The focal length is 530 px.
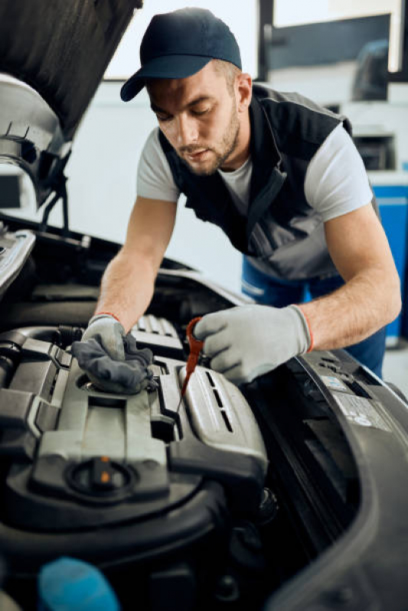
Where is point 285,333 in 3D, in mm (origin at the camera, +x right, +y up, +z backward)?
(138, -47, -895)

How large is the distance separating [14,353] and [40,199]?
21.7 inches

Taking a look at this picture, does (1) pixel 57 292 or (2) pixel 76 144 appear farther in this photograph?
(2) pixel 76 144

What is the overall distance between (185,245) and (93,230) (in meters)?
0.71

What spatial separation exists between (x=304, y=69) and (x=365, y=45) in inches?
15.5

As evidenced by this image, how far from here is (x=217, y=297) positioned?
1402mm

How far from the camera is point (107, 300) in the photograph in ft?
3.91

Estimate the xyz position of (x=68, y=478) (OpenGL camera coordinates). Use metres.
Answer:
(-0.16, -0.20, -0.62)

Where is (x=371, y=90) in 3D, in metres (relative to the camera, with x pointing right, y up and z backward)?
(1.07, 1.37, -3.37)

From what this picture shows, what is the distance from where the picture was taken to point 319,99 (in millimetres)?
3602

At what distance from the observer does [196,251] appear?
403 cm

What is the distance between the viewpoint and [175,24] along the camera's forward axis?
1.08m

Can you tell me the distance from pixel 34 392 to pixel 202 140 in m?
0.63

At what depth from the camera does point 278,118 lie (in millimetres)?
1245

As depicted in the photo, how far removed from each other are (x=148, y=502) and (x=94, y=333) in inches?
19.5

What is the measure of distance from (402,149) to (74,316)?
331 cm

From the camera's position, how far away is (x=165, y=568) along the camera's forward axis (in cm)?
56

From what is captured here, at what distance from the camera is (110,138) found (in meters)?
3.87

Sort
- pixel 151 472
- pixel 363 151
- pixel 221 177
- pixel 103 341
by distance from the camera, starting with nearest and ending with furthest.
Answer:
1. pixel 151 472
2. pixel 103 341
3. pixel 221 177
4. pixel 363 151

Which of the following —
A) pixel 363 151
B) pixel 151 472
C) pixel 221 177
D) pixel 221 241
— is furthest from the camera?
pixel 221 241

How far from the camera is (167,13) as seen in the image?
1104 millimetres

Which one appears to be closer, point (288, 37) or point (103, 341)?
point (103, 341)
